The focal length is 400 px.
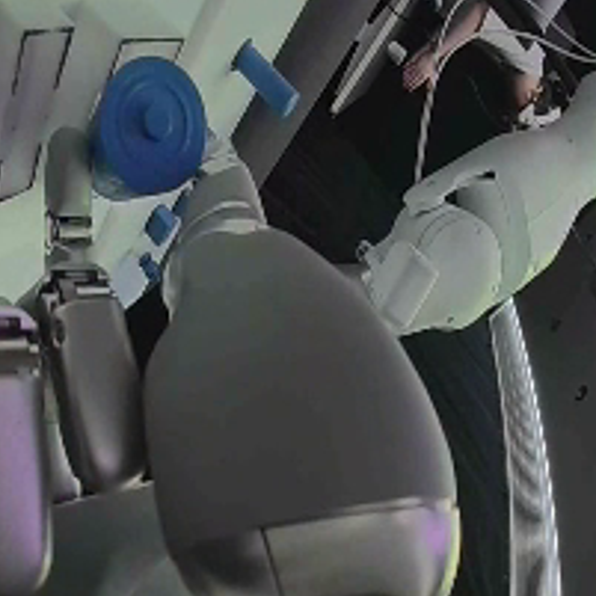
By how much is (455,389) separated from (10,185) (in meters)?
2.389

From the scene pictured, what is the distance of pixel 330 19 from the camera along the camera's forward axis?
40.7 cm

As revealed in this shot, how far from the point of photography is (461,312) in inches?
13.64

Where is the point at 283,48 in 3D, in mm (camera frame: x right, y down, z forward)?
(-4, -169, 322)

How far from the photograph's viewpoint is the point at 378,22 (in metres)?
1.643

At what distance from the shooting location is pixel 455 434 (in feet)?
6.588

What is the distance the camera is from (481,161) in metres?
0.362

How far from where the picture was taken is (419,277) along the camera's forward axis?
0.317 meters

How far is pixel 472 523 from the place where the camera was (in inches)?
72.06

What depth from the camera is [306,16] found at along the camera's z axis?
1.056 feet

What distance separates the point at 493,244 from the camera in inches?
13.32

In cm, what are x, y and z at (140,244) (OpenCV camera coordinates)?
(-12.7, -3.5, 30.6)

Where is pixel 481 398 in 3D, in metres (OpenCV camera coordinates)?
(1.193, 0.506, 2.514)

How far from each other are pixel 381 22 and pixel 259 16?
1694mm
